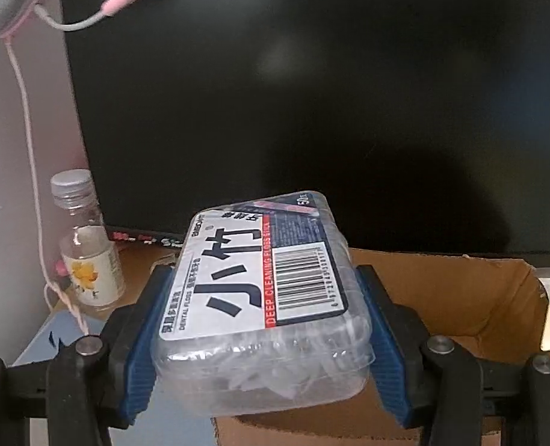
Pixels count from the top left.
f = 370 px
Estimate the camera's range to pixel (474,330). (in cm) ~31.7 centimeters.
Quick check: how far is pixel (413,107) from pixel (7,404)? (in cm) ~24.0 centimeters.
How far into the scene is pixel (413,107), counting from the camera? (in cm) ~21.3 centimeters.
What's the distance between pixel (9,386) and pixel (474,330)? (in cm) ~36.5 centimeters.
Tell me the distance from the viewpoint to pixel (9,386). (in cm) ~6.5 centimeters.
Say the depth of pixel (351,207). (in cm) ~26.5 centimeters.
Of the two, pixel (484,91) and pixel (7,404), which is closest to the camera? Pixel (7,404).
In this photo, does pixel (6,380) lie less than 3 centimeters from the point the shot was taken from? No.
